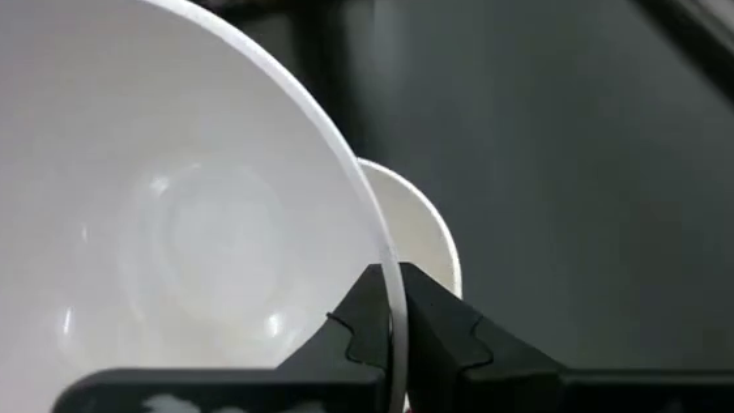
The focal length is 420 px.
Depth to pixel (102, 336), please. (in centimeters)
It's about 14.1 centimeters away.
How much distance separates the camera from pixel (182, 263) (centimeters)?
The depth is 14.5 centimeters.
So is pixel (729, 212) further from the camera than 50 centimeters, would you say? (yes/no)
No.
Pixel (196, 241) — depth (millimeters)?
142 millimeters or so.
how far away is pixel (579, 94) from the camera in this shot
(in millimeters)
Roughly 369 millimeters from the viewpoint.
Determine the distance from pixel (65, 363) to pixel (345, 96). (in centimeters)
I get 33.9 centimeters.
